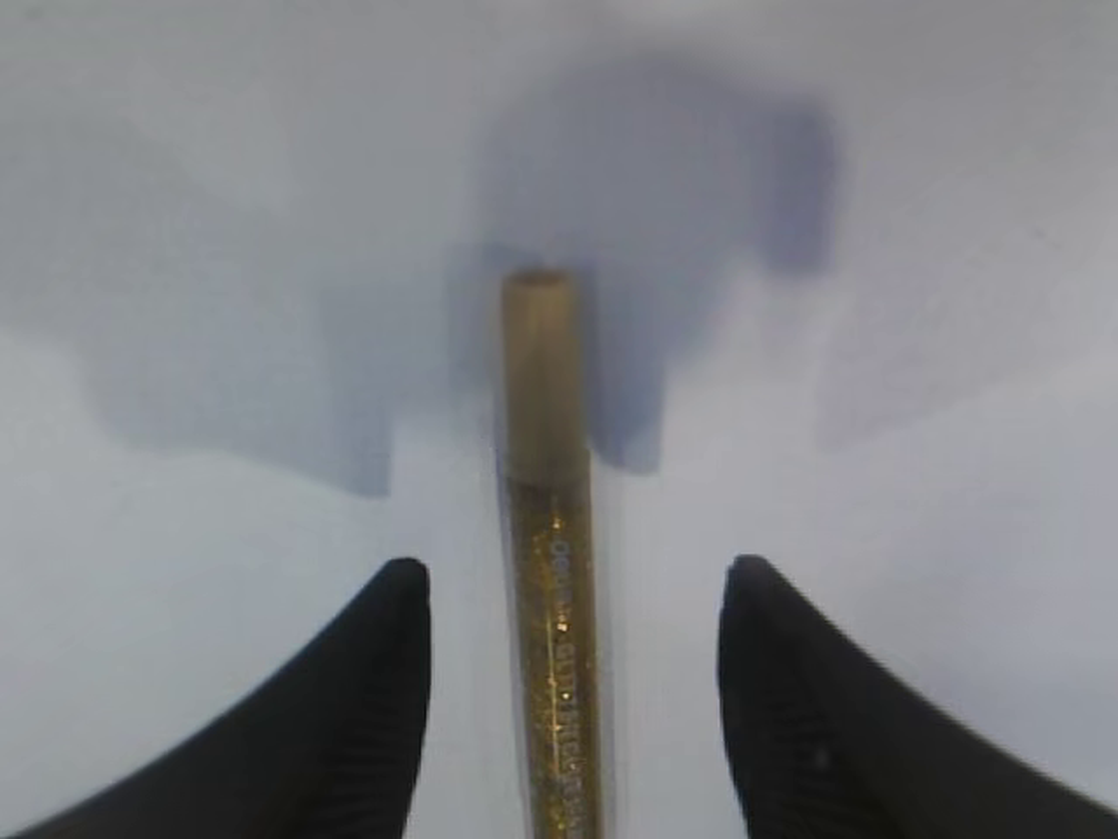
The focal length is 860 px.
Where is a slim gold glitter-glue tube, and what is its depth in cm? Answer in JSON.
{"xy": [545, 453], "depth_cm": 14.0}
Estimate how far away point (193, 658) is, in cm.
15.6
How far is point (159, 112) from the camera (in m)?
0.122
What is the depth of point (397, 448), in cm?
14.4
